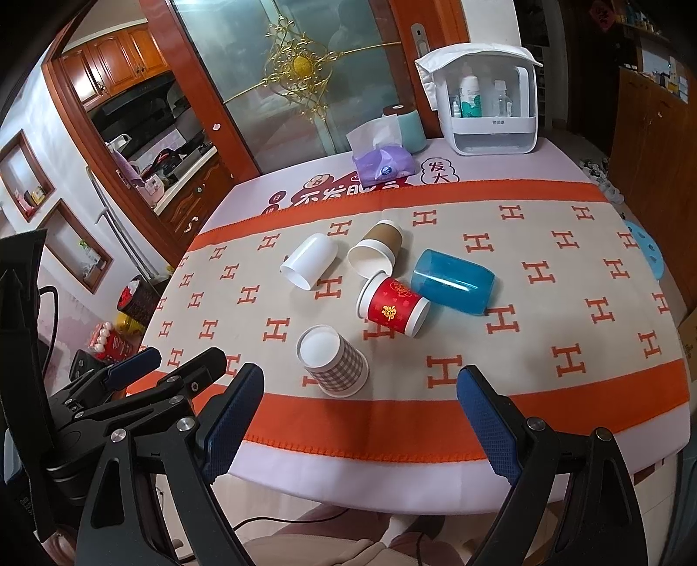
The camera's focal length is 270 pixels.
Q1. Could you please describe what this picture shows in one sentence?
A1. Two black gripper arms with blue pads reach towards several cups on a table covered with an orange and beige cloth, in a home with a kitchen visible to the left.

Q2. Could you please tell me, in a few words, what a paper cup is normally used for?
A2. Holding drinks

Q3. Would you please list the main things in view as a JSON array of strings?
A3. ["red paper cup", "checked paper cup", "white cup", "cup with a brown band", "blue cup", "purple tissue pack", "teal roll", "white storage box with bottles", "table with a patterned cloth", "glass-panelled door", "wooden cabinets", "black gripper arms"]

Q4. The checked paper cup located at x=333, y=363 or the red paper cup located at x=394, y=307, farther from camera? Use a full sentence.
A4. Of the checked paper cup located at x=333, y=363 and the red paper cup located at x=394, y=307, the more remote from the camera is the red paper cup.

